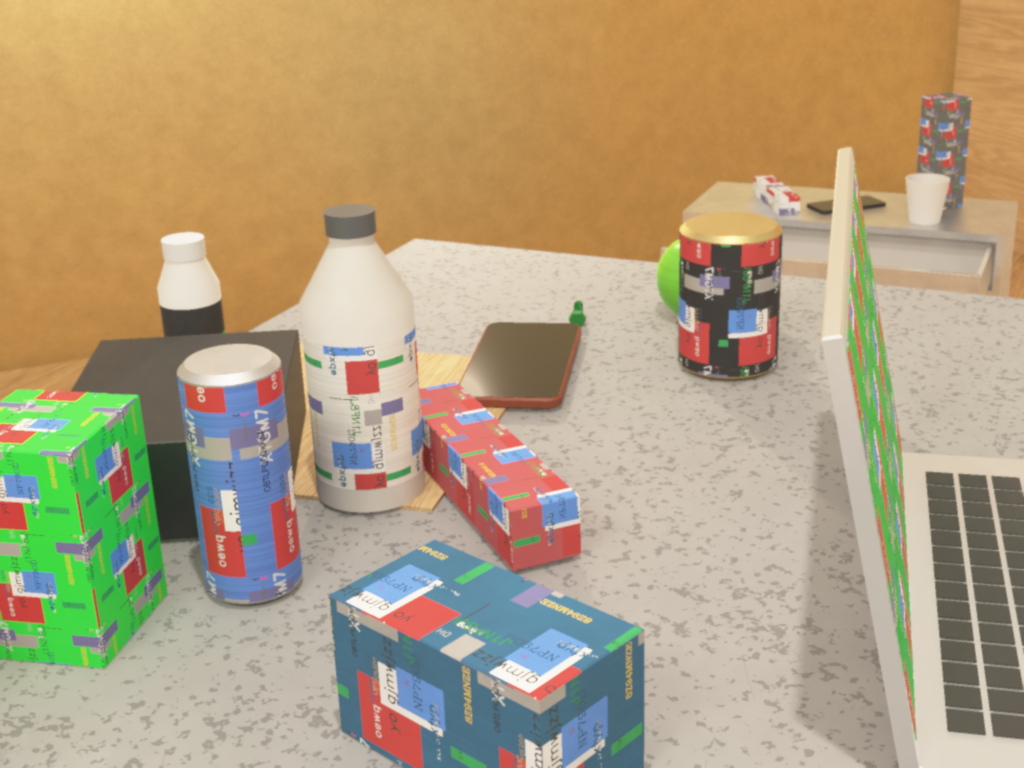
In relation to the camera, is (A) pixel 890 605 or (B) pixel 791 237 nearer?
(A) pixel 890 605

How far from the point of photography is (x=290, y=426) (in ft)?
2.89

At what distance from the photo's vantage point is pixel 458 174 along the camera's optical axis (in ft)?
13.17

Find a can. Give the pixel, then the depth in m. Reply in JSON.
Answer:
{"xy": [729, 295], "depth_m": 0.994}

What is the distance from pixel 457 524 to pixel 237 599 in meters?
0.15

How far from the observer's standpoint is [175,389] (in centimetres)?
87.0

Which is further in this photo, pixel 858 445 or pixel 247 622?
pixel 247 622

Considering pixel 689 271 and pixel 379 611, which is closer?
pixel 379 611

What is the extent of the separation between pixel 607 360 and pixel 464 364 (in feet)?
0.36

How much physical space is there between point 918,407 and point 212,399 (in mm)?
508

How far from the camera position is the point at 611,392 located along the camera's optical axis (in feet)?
3.32

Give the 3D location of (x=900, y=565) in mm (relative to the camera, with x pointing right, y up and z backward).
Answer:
(184, -86, -661)

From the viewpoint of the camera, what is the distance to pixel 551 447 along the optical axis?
3.041ft

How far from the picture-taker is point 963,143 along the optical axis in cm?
276.0

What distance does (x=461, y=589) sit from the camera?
61.5 cm

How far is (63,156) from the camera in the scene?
3599mm

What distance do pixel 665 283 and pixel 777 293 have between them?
0.437ft

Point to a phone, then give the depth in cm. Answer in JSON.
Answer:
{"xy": [522, 364], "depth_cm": 103.9}

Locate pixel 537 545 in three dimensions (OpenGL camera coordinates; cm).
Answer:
(1.4, -8.9, -77.0)
